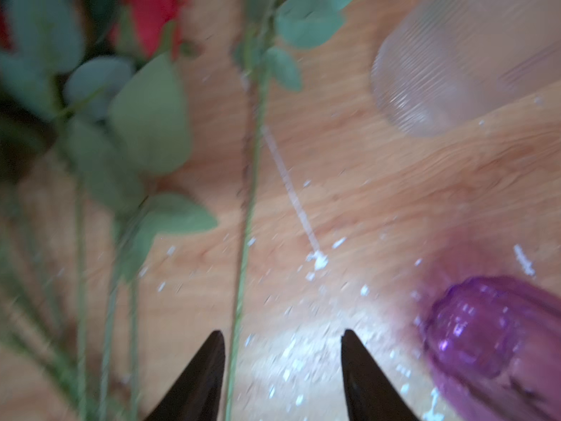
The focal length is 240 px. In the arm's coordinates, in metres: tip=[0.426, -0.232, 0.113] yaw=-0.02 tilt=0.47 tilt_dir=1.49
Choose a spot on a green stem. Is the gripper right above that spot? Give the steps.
Green stem: pixel (263, 82)
Where the gripper would land: (273, 273)
Error right in the picture ≈ -0.008 m
Error up in the picture ≈ 0.143 m
Picture right, in the arm's axes = (cos(yaw), sin(yaw)) = (cos(-0.02), sin(-0.02)) = (1.000, -0.020)
Picture up, in the arm's axes = (-sin(yaw), cos(yaw)) = (0.020, 1.000)
Move = error right × picture right + error up × picture up = -0.008 × (1.000, -0.020) + 0.143 × (0.020, 1.000) = (-0.005, 0.143) m
Goal = tip + move = (0.426, -0.232) + (-0.005, 0.143) = (0.421, -0.089) m
Distance to move = √((-0.005)² + 0.143²) = 0.143 m
Lined up (within 0.02 m)? 0.143 ≥ 0.02, so no
